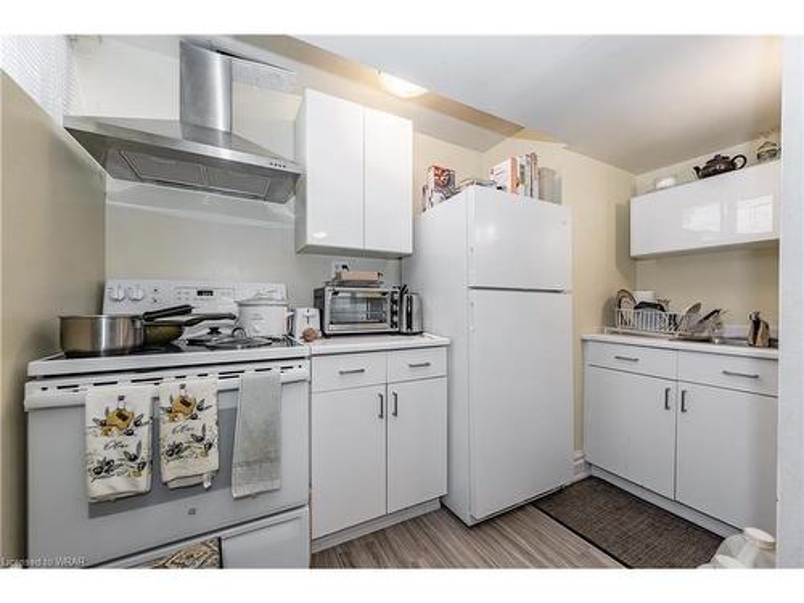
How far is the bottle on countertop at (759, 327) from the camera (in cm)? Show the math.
Opposite edges: (758, 311), (757, 347)
Actual size ~ 17.4 cm
Size in pixels = sqrt((758 - 757)**2 + (347 - 311)**2) = 36 px
Focal length ~ 310 px
Depth = focal length * actual size / size in pixels = 310 * 17.4 / 36 = 149.8 cm
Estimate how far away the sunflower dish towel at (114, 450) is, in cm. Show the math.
Opposite edges: (119, 385), (119, 498)
Actual size ~ 34.9 cm
Size in pixels = 498 - 385 = 113 px
Depth = focal length * actual size / size in pixels = 310 * 34.9 / 113 = 95.7 cm
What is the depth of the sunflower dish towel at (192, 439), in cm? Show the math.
Opposite edges: (187, 379), (189, 486)
Actual size ~ 36.0 cm
Size in pixels = sqrt((189 - 187)**2 + (486 - 379)**2) = 107 px
Depth = focal length * actual size / size in pixels = 310 * 36.0 / 107 = 104.3 cm
